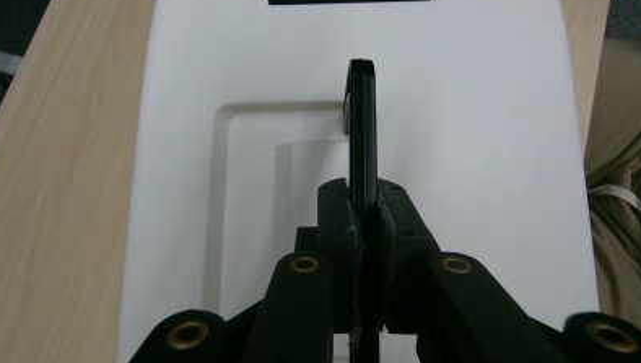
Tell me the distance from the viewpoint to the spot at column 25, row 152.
38.7 centimeters

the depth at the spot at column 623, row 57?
42.1 centimeters

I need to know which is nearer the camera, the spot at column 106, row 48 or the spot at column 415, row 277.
the spot at column 415, row 277

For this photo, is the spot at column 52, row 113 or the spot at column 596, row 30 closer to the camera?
the spot at column 596, row 30

